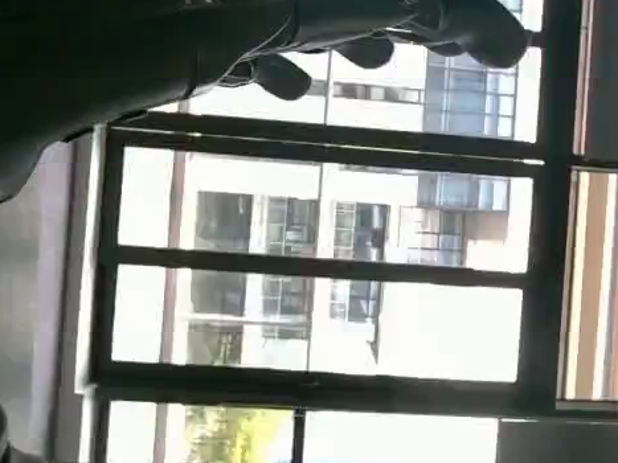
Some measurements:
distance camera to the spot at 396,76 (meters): 2.75
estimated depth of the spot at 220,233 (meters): 2.85
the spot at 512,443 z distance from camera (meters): 2.53
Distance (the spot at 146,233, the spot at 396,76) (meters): 1.46
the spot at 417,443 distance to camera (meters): 2.64
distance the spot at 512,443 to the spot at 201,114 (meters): 2.14
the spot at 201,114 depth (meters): 2.82
